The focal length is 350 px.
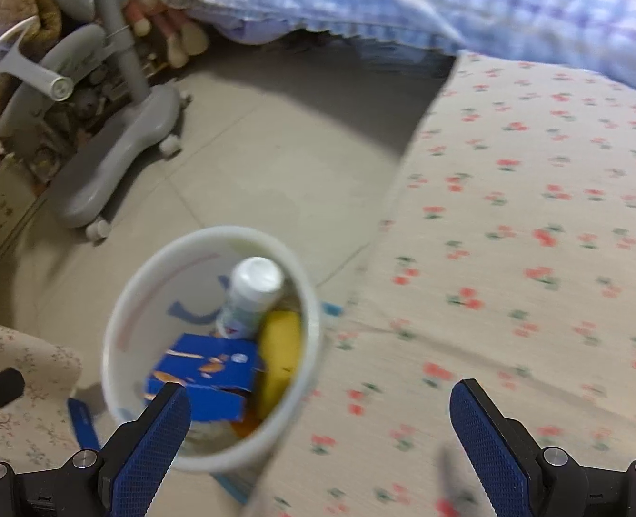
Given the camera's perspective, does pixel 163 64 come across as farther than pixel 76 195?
Yes

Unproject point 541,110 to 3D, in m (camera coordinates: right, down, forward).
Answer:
(0.181, -0.126, 0.232)

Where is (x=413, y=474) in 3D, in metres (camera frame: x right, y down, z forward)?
(0.045, 0.100, 0.139)

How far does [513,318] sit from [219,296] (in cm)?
27.0

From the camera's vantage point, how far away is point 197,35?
1136 millimetres

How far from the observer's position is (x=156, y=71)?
1247 millimetres

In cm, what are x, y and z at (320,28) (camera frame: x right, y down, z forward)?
(0.3, -48.1, 62.9)

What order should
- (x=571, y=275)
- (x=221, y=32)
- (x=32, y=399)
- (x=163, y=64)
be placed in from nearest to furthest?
(x=571, y=275) < (x=32, y=399) < (x=221, y=32) < (x=163, y=64)

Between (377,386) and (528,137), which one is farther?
(528,137)

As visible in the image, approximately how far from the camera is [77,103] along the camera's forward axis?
1.143 m

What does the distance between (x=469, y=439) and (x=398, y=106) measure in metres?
0.810

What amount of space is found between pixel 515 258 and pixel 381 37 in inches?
20.35

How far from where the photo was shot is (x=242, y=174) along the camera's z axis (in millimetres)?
790

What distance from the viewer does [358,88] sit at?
0.844 m

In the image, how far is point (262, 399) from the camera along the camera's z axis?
22.8 cm

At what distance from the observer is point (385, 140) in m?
0.712

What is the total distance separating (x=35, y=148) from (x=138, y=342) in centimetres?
142.3

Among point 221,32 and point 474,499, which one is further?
point 221,32

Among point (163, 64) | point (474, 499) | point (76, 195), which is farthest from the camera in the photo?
point (163, 64)

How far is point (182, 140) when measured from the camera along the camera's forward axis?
97.3 centimetres

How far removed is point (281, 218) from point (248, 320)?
17.13 inches

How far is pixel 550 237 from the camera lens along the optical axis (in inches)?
6.97

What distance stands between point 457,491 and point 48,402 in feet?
2.186
